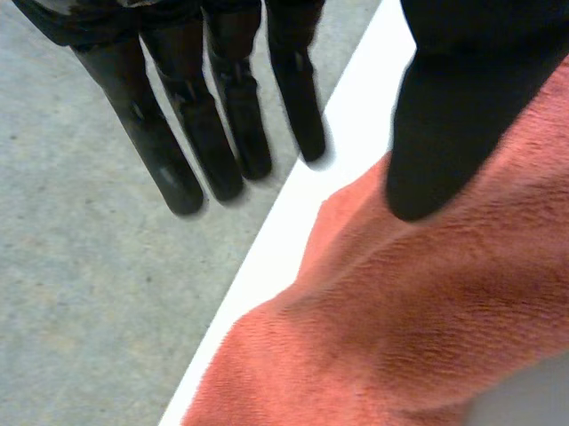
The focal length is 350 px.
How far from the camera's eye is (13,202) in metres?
0.400

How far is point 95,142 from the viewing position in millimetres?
442

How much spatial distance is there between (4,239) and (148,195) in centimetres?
16.2

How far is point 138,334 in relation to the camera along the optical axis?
0.435 metres

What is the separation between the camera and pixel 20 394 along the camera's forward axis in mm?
381

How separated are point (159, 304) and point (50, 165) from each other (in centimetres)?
21.7

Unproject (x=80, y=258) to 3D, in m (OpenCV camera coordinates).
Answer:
(-0.248, 0.052, 0.420)

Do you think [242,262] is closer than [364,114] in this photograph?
No

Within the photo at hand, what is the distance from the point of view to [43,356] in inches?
15.48

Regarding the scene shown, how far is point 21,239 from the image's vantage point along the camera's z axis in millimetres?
398

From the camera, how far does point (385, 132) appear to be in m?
0.305

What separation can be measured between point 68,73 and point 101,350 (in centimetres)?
34.9

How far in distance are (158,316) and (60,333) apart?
109 mm

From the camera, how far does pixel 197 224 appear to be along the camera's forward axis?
48.2 centimetres

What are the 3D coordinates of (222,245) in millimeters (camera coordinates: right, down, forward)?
(-88, 42, 493)

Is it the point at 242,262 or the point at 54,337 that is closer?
the point at 54,337

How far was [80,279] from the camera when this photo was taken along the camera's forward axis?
41.7cm

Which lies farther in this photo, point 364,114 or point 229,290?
point 229,290

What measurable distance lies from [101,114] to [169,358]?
0.329m

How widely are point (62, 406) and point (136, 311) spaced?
126 millimetres

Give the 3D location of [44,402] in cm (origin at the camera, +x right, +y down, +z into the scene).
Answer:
(-27.1, 21.0, 38.9)
